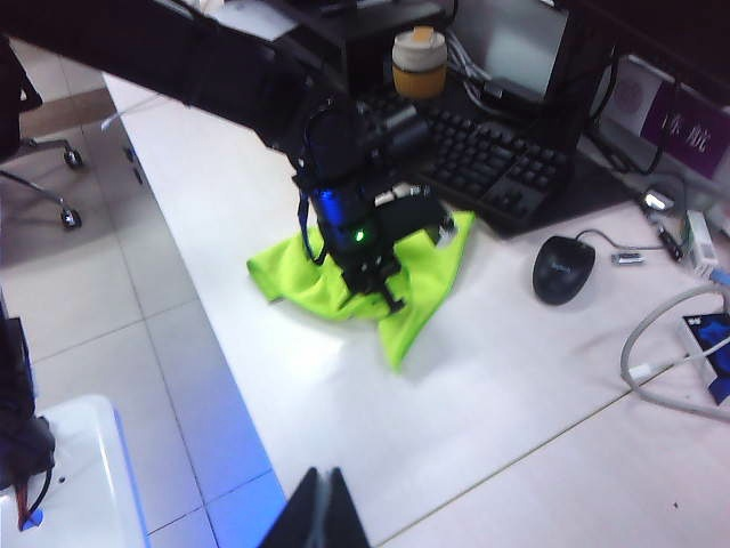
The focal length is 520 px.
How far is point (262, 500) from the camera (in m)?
1.19
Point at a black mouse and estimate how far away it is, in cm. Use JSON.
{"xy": [562, 268], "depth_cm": 59.1}
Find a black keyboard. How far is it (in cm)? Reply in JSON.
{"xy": [492, 160], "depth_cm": 70.8}
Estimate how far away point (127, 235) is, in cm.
180.8
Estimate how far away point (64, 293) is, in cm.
163.2
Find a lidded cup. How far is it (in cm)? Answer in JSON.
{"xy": [418, 63], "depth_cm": 79.4}
